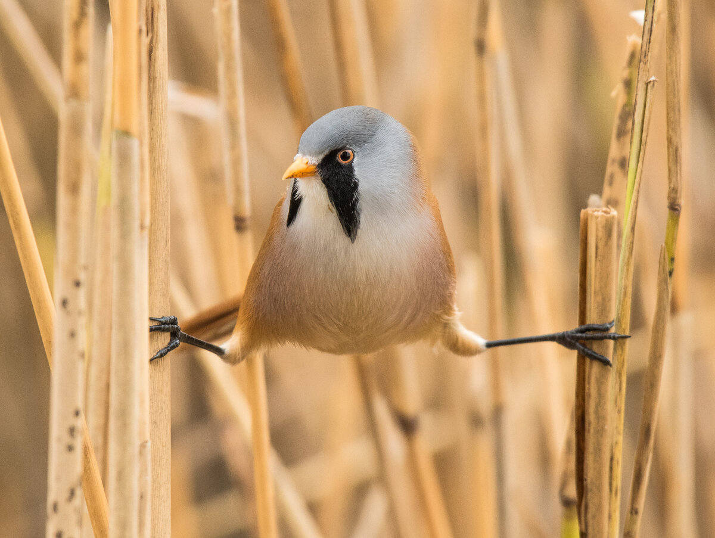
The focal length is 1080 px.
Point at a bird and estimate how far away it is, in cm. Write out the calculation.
Location: (357, 256)
Edge pixels: (153, 320), (625, 335)
Apparent span = √((625 − 153)² + (335 − 320)²) = 472 px
Physical span ≈ 10.5 cm
Distance = focal length × physical span / apparent span = 1080 × 10.5 / 472 = 24.0 cm
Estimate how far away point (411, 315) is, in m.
0.251
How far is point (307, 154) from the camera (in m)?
0.228
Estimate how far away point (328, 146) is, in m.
0.227
